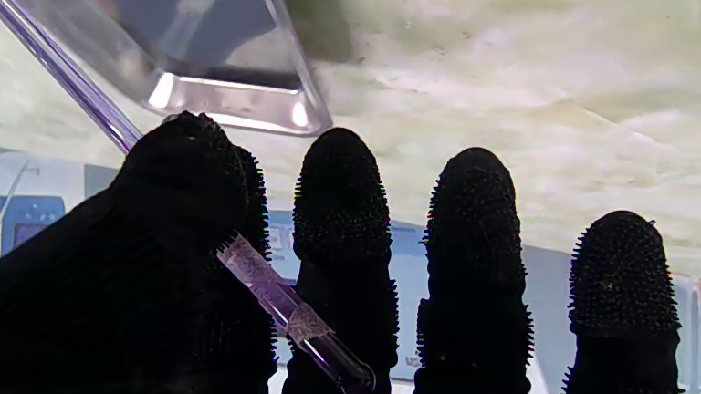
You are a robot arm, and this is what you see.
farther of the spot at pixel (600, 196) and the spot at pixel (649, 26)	the spot at pixel (600, 196)
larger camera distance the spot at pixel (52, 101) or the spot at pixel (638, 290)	the spot at pixel (52, 101)
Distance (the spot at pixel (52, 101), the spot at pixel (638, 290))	407 millimeters
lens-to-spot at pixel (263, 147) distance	377 millimeters
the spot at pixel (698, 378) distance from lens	490 millimeters
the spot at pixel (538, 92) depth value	209 millimeters
